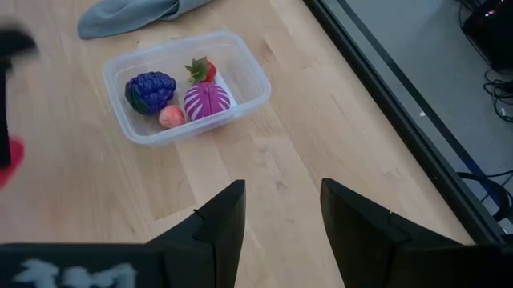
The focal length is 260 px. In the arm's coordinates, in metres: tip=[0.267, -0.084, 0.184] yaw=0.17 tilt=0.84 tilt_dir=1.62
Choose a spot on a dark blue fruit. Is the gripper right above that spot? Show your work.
Dark blue fruit: at (150, 90)
Going straight down, the gripper lands at: (243, 242)
Error right in the picture ≈ -0.115 m
Error up in the picture ≈ 0.157 m
Picture right, in the arm's axes = (cos(yaw), sin(yaw)) = (cos(0.17), sin(0.17)) = (0.986, 0.169)
Picture up, in the arm's axes = (-sin(yaw), cos(yaw)) = (-0.169, 0.986)
Move = error right · picture right + error up · picture up = -0.115 · (0.986, 0.169) + 0.157 · (-0.169, 0.986) = (-0.140, 0.135) m
Goal = tip + move = (0.267, -0.084) + (-0.140, 0.135) = (0.127, 0.051) m
Length of the move = √((-0.140)² + 0.135²) = 0.194 m
Lined up (within 0.02 m)? 0.194 ≥ 0.02, so no
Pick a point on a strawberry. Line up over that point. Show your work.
Strawberry: at (202, 70)
Going straight down, the gripper lands at: (243, 242)
Error right in the picture ≈ -0.062 m
Error up in the picture ≈ 0.205 m
Picture right, in the arm's axes = (cos(yaw), sin(yaw)) = (cos(0.17), sin(0.17)) = (0.986, 0.169)
Picture up, in the arm's axes = (-sin(yaw), cos(yaw)) = (-0.169, 0.986)
Move = error right · picture right + error up · picture up = -0.062 · (0.986, 0.169) + 0.205 · (-0.169, 0.986) = (-0.096, 0.192) m
Goal = tip + move = (0.267, -0.084) + (-0.096, 0.192) = (0.171, 0.108) m
Length of the move = √((-0.096)² + 0.192²) = 0.215 m
Lined up before moving (within 0.02 m)? 0.215 ≥ 0.02, so no
